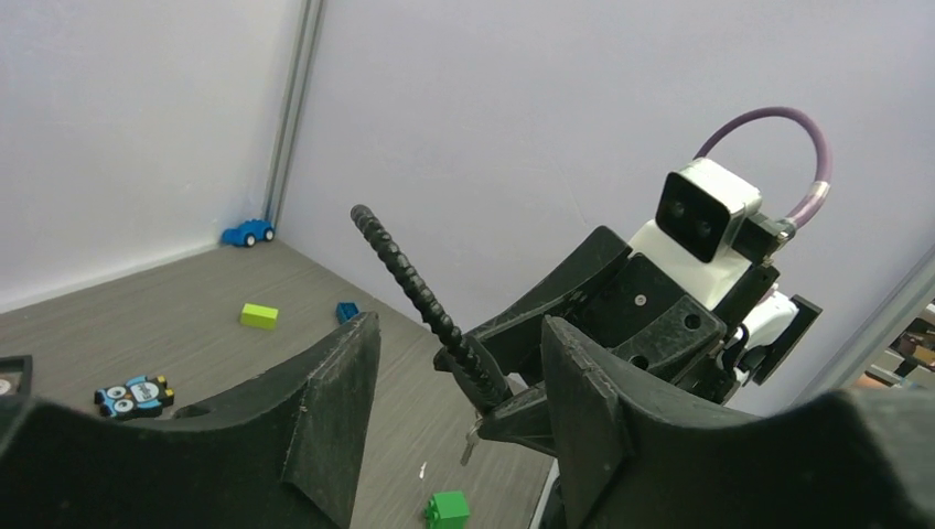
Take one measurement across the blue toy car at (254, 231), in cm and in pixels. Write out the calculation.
True size ≈ 9.6 cm
Edges: (223, 242), (272, 226)
Apparent size = √((272 − 223)² + (242 − 226)²) = 52 px
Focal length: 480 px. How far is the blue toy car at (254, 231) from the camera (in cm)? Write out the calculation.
Depth = focal length × true size ÷ apparent size = 480 × 9.6 ÷ 52 = 88.6 cm
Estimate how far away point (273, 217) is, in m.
1.010
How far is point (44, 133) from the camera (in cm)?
58.0
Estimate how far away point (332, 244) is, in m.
0.981
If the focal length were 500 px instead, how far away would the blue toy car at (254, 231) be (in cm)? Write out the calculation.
Depth = focal length × true size ÷ apparent size = 500 × 9.6 ÷ 52 = 92.3 cm
